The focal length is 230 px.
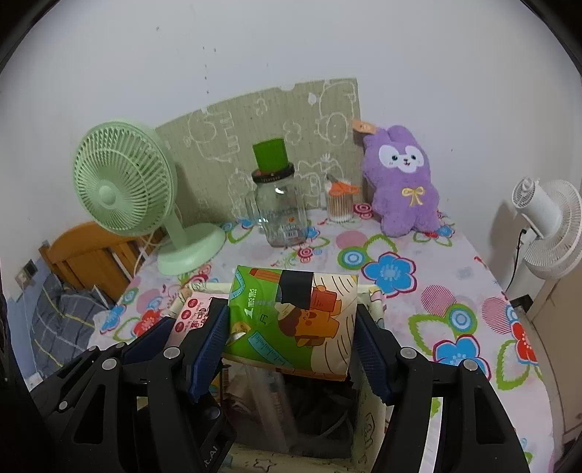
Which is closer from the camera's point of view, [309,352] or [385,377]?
[385,377]

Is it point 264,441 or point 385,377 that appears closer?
point 385,377

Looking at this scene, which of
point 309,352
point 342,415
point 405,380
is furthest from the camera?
point 342,415

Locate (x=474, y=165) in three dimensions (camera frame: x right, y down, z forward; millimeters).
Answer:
(475, -192, 424)

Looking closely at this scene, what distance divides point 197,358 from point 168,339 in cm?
7.6

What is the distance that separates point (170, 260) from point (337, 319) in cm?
43.1

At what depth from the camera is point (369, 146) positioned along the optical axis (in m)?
0.398

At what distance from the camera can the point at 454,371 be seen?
60 mm

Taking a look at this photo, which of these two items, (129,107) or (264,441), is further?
(129,107)

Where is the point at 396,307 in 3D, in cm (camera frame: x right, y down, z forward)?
(13.6, 9.0, 25.9)

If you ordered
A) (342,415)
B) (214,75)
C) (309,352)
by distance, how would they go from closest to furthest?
1. (309,352)
2. (342,415)
3. (214,75)

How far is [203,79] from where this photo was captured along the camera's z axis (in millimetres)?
370

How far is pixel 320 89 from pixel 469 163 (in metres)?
0.409

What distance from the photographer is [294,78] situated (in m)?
0.373

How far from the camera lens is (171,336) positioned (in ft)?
0.417

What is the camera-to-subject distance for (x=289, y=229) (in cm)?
39.0

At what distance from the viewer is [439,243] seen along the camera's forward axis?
339 mm

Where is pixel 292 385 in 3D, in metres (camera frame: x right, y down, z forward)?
(0.001, 0.126, 0.163)

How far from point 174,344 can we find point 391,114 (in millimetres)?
516

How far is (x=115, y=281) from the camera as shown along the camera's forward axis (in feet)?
2.266

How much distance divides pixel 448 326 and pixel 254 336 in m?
0.247

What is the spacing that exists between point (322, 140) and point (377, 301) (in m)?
0.377

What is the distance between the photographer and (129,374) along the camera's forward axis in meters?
0.059
